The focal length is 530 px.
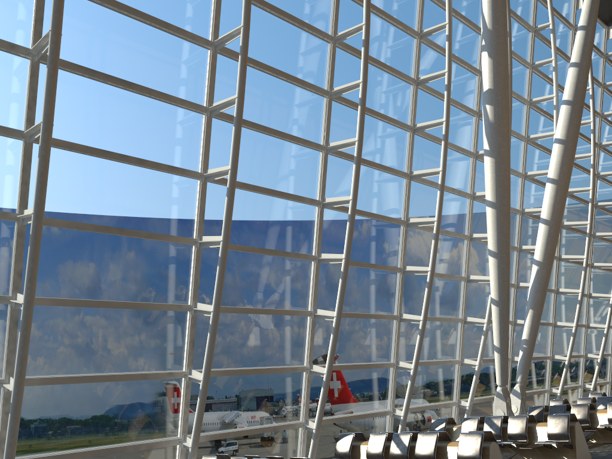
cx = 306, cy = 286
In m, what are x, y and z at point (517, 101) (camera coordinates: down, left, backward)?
(-5.52, -6.31, -15.70)

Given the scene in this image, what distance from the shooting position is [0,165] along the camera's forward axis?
7.00 meters

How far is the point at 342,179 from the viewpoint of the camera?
11.1 m

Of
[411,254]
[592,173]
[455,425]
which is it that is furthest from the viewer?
[592,173]

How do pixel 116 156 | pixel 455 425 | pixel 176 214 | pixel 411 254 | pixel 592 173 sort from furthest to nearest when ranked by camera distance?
1. pixel 592 173
2. pixel 411 254
3. pixel 455 425
4. pixel 176 214
5. pixel 116 156

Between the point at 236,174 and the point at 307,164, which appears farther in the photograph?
the point at 307,164

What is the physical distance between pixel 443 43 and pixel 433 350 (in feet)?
25.4

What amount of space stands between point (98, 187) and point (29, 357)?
2.62 metres

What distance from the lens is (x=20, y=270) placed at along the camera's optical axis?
7.12m

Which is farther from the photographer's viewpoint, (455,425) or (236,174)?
(455,425)

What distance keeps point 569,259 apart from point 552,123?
4471 millimetres

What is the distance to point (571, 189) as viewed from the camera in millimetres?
17523

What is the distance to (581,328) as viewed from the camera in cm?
1927

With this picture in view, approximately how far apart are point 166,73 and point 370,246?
5541 millimetres

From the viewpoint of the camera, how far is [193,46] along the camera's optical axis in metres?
8.75

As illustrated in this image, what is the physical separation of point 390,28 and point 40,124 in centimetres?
840

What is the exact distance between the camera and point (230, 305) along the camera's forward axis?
9.41m

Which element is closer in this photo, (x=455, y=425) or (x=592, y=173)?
(x=455, y=425)

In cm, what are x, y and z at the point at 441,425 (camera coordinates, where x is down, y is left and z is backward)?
(312, -305, -1182)

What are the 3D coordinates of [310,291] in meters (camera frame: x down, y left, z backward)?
(0.09, -0.09, -10.64)

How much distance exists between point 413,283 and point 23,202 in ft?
28.3

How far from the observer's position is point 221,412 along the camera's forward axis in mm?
9379

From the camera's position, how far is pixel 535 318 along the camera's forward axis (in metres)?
13.4
